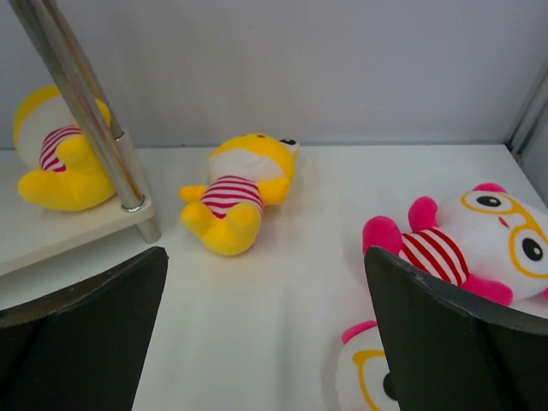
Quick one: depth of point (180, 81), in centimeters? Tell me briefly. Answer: The range from the camera to point (180, 81) is 52.4 centimeters.
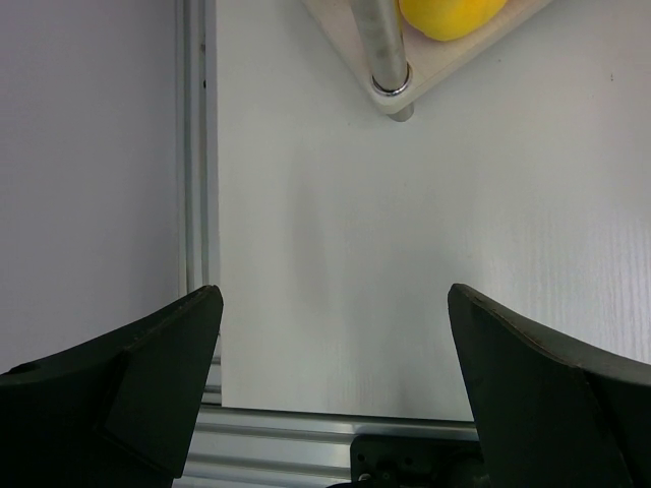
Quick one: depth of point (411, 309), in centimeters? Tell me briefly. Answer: The range from the camera to point (411, 309) is 34.2 centimeters.
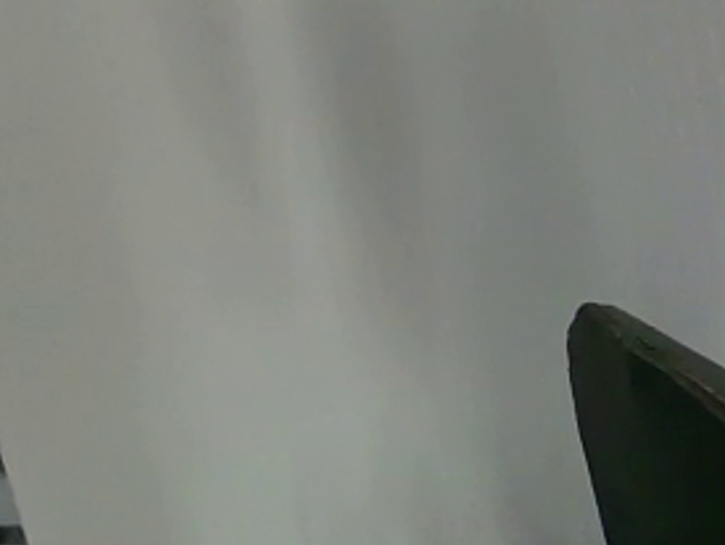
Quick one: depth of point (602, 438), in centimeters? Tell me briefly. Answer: The range from the camera to point (602, 438) is 13.6 centimeters.
